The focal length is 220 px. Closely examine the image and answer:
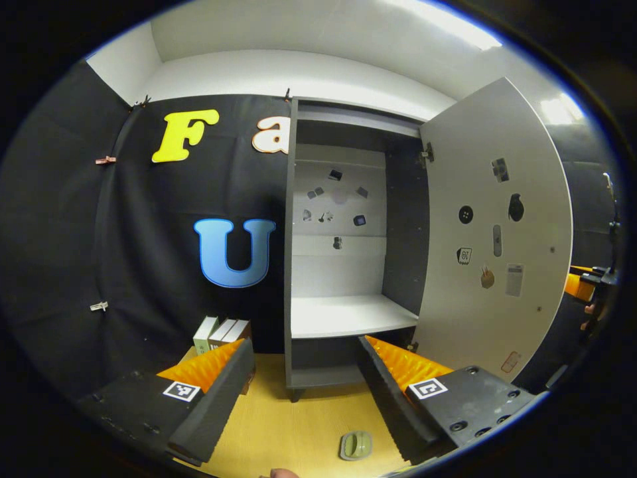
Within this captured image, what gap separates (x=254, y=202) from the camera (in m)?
0.750

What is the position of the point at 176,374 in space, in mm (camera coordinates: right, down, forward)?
(-74, 83, 71)

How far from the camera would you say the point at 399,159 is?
63.2 centimetres

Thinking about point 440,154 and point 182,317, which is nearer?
point 440,154

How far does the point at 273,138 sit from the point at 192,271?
0.680m

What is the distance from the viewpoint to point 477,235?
322 mm

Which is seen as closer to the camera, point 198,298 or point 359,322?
point 359,322

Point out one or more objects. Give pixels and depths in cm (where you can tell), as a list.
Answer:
- yellow table (283,431)
- grey cabinet (336,239): 71.9 cm

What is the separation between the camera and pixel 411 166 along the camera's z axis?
56.1cm

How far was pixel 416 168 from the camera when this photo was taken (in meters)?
0.536

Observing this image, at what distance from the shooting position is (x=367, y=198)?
0.744 metres

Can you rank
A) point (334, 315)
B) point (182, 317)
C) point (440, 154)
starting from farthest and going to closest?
point (182, 317)
point (334, 315)
point (440, 154)

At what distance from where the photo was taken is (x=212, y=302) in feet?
2.349

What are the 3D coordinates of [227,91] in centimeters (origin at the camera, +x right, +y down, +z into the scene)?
(-40.4, -78.6, 69.1)

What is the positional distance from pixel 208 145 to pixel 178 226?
0.383m

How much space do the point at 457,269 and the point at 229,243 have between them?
71.8cm

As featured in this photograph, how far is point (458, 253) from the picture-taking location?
1.223 feet

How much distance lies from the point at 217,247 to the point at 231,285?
6.75 inches
